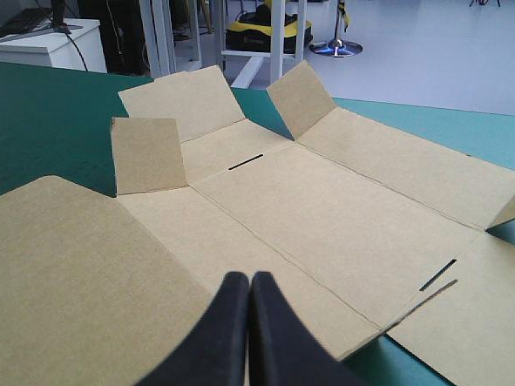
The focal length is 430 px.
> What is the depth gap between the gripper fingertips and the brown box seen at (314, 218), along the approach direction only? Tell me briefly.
About 33.1 centimetres, forward only.
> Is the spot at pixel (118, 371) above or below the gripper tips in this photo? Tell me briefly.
The spot at pixel (118, 371) appears below the gripper tips in the photo.
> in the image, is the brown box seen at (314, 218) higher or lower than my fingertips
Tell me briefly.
In the image, the brown box seen at (314, 218) appears higher than the fingertips.
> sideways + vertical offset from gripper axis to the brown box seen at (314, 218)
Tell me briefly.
Go 7.5 centimetres right and 12.6 centimetres down.
